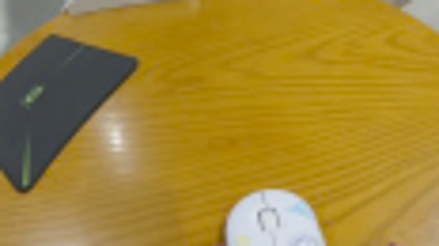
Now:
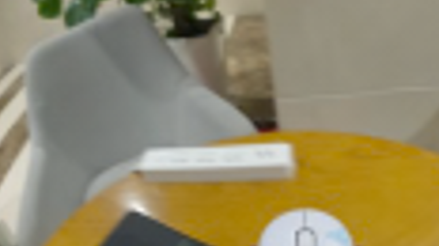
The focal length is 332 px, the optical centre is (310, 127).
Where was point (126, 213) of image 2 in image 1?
[47, 37]
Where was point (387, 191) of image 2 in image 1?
[282, 7]
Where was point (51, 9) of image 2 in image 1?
out of view
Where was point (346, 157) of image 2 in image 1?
out of view
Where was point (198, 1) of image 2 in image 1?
out of view
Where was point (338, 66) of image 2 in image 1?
out of view
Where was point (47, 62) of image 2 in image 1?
out of view
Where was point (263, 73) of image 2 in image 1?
out of view
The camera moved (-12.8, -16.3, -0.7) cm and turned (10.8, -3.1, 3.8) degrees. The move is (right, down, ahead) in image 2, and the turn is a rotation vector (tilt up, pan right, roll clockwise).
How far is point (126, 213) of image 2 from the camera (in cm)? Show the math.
Match in image 1: (47, 37)
Lens distortion: too large to triangulate
Depth ≈ 42.3 cm
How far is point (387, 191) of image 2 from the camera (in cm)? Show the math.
Match in image 1: (282, 7)
Lens distortion: too large to triangulate
Depth ≈ 44.5 cm
